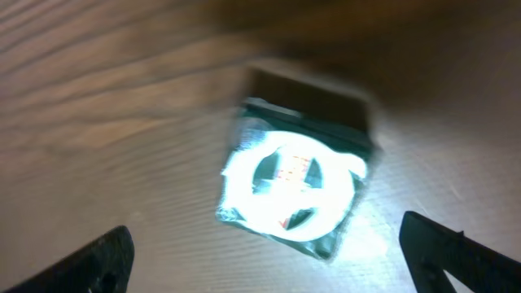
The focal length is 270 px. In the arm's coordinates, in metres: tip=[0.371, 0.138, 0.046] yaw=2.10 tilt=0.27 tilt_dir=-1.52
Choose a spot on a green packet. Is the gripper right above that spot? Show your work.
Green packet: pixel (294, 173)
Where the gripper would land: (274, 200)
Error right in the image ≈ 0.009 m
Error up in the image ≈ 0.013 m
Image right, in the arm's axes = (cos(yaw), sin(yaw)) = (cos(2.10), sin(2.10)) = (-0.505, 0.863)
Image up, in the arm's axes = (-sin(yaw), cos(yaw)) = (-0.863, -0.505)
Move = error right * image right + error up * image up = 0.009 * (-0.505, 0.863) + 0.013 * (-0.863, -0.505) = (-0.016, 0.001) m
Goal = tip + move = (0.371, 0.138) + (-0.016, 0.001) = (0.355, 0.139) m
Length of the move = sqrt((-0.016)^2 + 0.001^2) = 0.016 m
Lined up (within 0.02 m)? 0.016 < 0.02, so yes
